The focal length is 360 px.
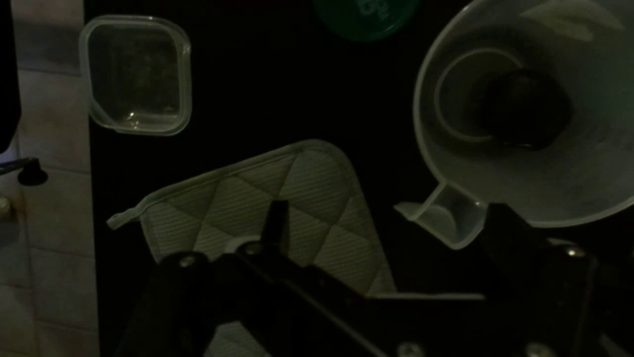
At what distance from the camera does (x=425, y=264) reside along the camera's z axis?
329 millimetres

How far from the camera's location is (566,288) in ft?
0.300

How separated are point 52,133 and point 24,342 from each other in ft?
2.731

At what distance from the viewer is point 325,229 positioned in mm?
324

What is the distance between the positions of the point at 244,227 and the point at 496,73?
9.70 inches

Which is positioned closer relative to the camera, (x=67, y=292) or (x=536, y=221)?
(x=536, y=221)

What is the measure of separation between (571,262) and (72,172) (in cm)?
134.5

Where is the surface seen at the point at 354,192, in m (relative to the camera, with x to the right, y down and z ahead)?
(0.030, 0.011, 0.313)

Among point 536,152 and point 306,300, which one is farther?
point 536,152

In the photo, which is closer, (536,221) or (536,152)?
(536,221)

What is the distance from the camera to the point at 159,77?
1.020 feet

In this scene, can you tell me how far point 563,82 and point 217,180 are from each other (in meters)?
0.285

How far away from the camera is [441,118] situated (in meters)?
0.294

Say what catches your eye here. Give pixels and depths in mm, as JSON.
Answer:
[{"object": "jar", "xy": [594, 186], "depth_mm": 209}, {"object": "green lid", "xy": [368, 17], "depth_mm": 283}]

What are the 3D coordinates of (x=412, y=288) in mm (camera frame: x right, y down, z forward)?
(86, 101, 336)

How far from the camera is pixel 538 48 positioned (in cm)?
26.6

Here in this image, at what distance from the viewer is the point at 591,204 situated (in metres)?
0.197

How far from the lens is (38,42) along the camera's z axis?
104.5 cm
